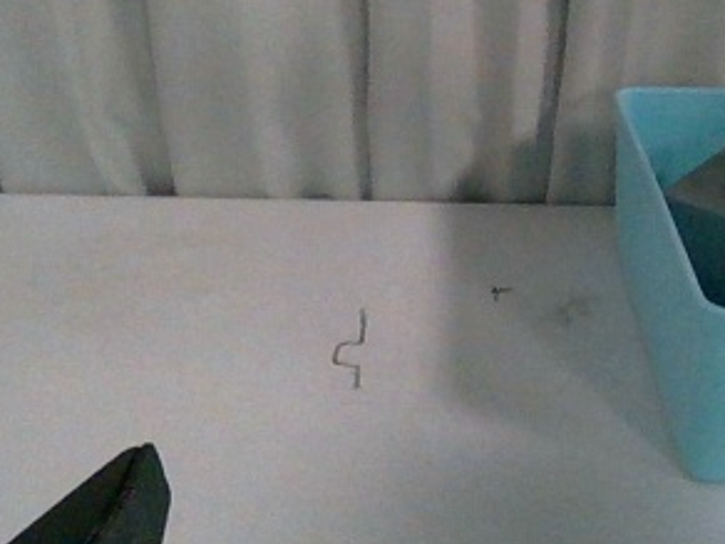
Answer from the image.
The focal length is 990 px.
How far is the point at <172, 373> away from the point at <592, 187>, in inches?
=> 11.9 in.
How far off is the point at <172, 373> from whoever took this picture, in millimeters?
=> 541 mm.
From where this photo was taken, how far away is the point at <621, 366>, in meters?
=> 0.526 m.
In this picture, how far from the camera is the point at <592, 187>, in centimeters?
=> 66.0 cm.
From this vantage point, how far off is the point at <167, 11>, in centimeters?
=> 60.0 cm.
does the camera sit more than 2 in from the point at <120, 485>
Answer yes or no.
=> Yes.
